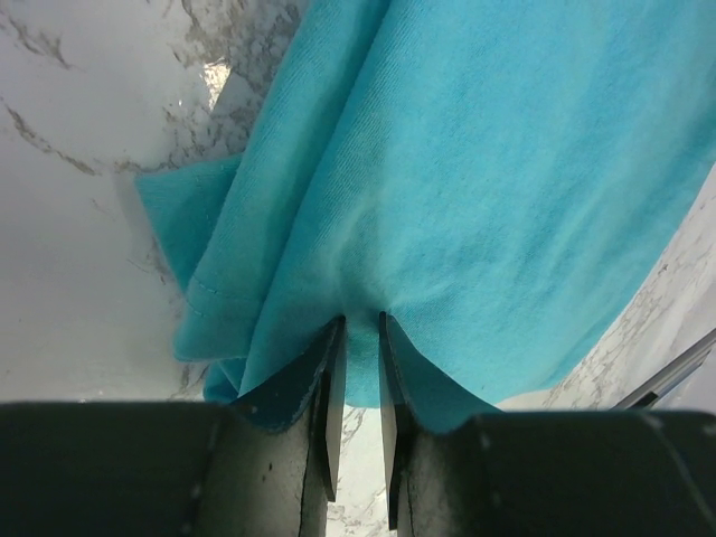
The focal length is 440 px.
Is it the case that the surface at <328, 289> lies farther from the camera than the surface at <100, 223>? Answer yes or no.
Yes
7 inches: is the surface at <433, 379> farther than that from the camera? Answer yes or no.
No
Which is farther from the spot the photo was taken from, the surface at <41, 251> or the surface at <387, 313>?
The surface at <387, 313>
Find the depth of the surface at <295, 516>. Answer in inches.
~2.5 inches
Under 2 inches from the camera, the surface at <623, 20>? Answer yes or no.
No
